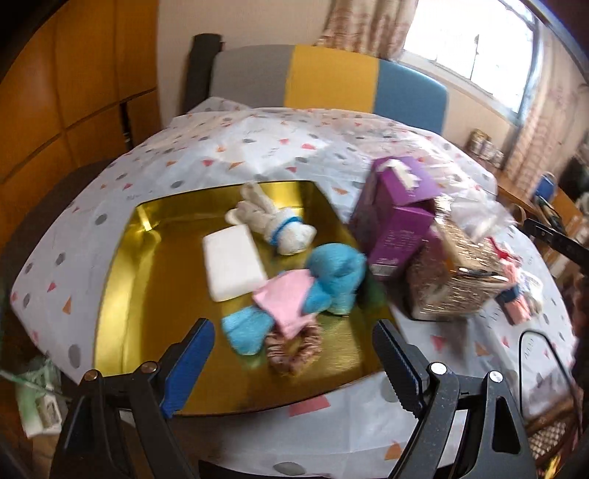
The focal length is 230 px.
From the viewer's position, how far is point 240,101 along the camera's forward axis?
32.93 inches

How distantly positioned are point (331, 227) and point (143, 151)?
25.87 inches

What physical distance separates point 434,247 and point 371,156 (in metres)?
0.51

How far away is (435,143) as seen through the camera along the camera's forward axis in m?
0.68

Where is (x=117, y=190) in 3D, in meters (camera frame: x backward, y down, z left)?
(-0.388, -0.154, 0.400)

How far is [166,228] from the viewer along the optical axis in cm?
31.1

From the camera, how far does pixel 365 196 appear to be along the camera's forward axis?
0.27 meters

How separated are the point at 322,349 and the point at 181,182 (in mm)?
403

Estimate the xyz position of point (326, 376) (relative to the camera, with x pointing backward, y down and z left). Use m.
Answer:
(-0.195, 0.114, -0.033)

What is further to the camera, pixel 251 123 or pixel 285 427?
pixel 251 123

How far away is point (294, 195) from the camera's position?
1.126 feet

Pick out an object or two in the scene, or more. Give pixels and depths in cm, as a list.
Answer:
- rolled white sock (274, 223): 27.0 cm
- gold tray (122, 280): 21.4 cm
- purple box (396, 221): 20.9 cm

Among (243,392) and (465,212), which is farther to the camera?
(465,212)

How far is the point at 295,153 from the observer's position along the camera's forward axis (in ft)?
1.67

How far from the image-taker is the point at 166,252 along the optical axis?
0.28 meters

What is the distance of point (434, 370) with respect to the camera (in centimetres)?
6.5

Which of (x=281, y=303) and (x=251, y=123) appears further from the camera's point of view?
(x=251, y=123)

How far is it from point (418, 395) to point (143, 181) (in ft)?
1.81
